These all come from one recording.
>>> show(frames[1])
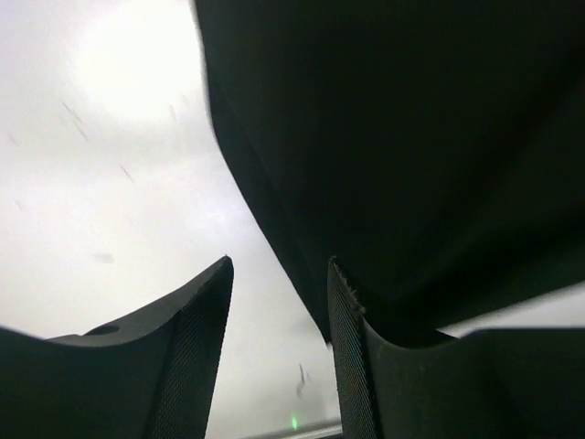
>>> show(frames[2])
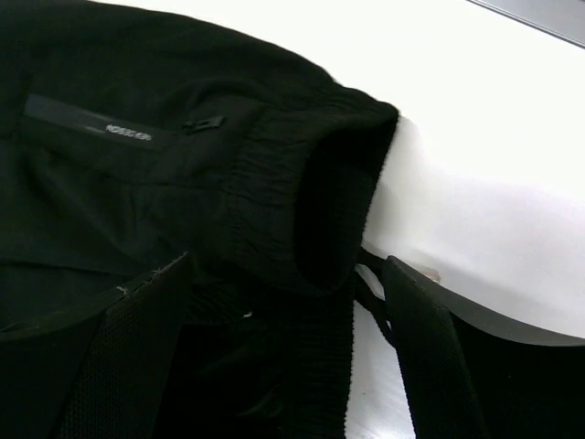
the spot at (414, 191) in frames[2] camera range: 8 inches.
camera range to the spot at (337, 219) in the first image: 9 inches.
